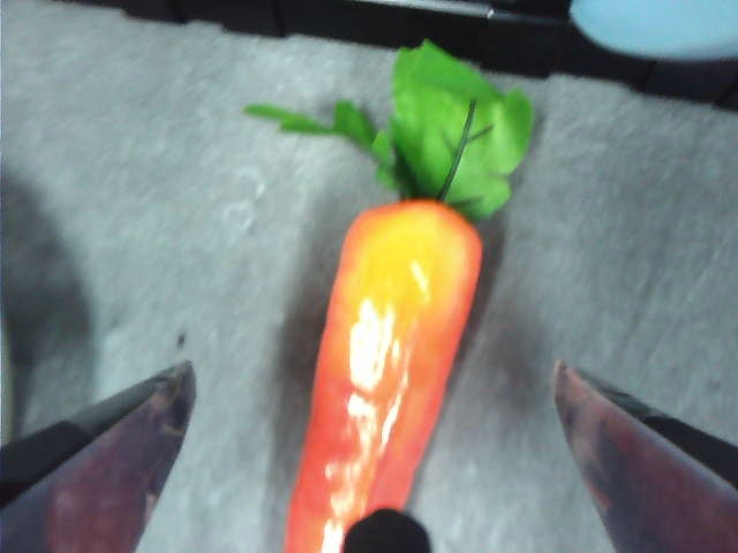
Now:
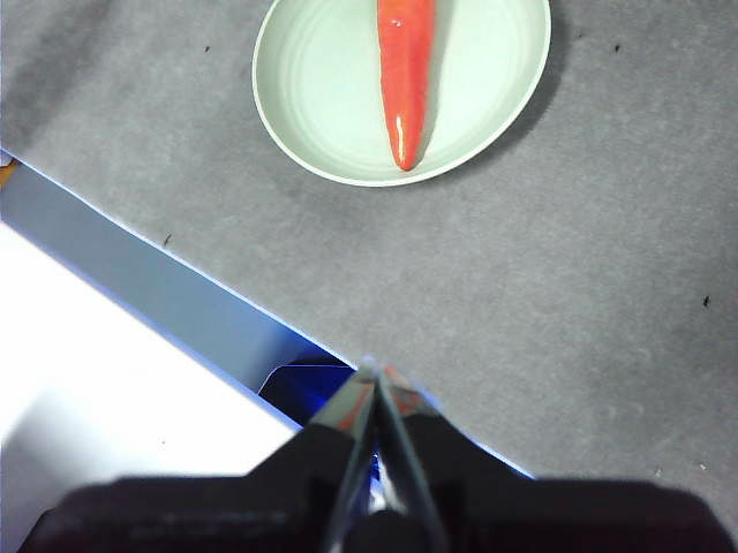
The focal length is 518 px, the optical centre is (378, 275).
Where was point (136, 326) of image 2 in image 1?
out of view
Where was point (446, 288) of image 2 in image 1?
out of view
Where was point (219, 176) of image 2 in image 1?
out of view
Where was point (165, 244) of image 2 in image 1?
out of view
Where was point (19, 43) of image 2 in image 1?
out of view
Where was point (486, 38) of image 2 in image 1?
out of view
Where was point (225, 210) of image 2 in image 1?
out of view
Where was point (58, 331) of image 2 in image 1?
out of view
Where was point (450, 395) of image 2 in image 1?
out of view
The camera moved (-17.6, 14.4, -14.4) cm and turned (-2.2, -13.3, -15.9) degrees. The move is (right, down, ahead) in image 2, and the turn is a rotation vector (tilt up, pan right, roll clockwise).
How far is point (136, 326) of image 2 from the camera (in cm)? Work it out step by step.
Same point in image 1: out of view, so can't triangulate
Depth ≈ 36.5 cm
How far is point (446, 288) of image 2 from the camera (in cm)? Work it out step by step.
Same point in image 1: out of view, so can't triangulate
Depth ≈ 31.9 cm
